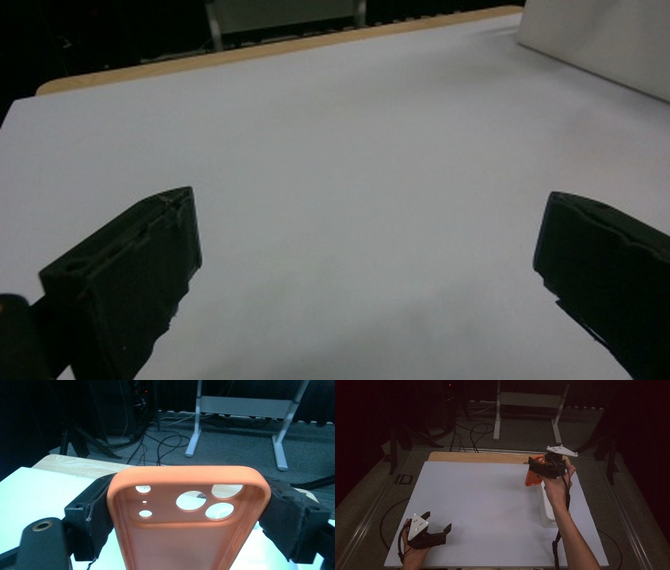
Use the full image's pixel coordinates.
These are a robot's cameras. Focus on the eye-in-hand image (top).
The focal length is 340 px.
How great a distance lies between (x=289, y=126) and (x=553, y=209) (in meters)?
0.250

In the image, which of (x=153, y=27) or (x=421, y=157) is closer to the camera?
(x=421, y=157)

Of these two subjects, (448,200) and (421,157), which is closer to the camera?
(448,200)

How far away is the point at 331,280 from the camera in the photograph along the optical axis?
0.616ft

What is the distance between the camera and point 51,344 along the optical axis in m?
0.055

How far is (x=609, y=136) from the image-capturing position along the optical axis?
29.2cm

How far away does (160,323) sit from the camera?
0.241 feet

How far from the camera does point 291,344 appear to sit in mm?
162

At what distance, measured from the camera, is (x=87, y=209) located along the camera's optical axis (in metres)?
0.228

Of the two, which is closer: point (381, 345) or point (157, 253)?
point (157, 253)

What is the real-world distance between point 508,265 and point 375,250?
7.6 centimetres

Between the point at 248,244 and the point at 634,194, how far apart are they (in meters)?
0.267

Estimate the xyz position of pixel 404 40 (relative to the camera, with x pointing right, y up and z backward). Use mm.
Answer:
(95, 203, -464)

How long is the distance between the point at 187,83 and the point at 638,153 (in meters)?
0.425

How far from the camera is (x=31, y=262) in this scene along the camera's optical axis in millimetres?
197

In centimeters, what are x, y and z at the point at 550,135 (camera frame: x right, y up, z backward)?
(18.6, 4.8, -29.5)

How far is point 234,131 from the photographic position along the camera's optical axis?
0.297 metres
